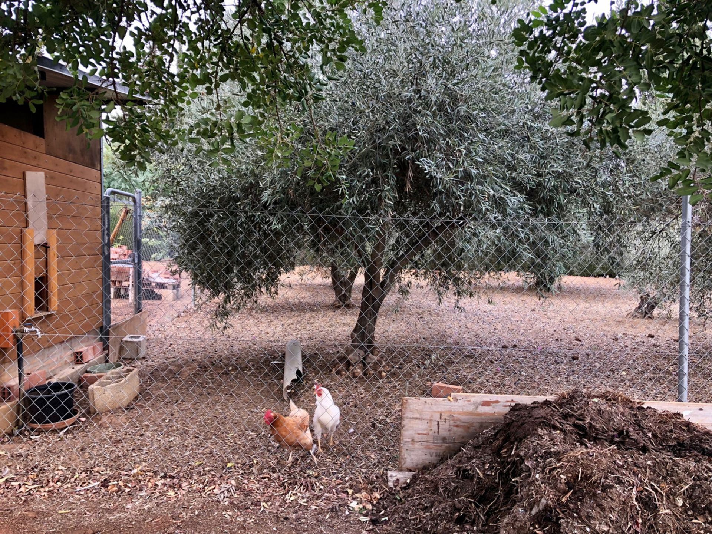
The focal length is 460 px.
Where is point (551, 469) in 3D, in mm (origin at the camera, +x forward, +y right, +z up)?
(2330, 994, -1026)

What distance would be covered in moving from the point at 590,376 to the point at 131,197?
702 centimetres

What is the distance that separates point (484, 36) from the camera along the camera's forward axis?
4.79 metres

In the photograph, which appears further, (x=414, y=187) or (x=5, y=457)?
(x=414, y=187)

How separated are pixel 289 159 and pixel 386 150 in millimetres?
906

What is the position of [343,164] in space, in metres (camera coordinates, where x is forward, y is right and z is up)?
(4.38, -0.12, 0.97)

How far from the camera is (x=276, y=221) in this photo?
15.2 feet

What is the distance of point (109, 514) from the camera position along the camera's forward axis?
112 inches

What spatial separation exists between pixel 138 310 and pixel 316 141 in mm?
5444

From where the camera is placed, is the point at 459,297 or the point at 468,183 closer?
the point at 468,183

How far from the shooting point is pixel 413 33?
175 inches

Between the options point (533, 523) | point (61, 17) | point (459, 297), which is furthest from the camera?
point (459, 297)

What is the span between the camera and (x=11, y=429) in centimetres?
402

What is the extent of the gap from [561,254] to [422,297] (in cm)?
538

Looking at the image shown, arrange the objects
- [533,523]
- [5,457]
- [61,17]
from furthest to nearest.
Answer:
[5,457], [61,17], [533,523]

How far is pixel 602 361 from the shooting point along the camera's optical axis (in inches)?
255

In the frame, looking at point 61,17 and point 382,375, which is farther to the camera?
point 382,375

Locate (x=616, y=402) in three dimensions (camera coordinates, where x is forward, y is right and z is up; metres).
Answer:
(2.78, 1.58, -0.82)

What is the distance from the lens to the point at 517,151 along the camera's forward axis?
5.01 metres

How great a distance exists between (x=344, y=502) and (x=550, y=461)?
4.55 ft

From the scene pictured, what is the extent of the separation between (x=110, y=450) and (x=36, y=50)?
3189 millimetres

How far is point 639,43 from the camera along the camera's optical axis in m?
2.08

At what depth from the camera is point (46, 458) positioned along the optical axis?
11.8 ft
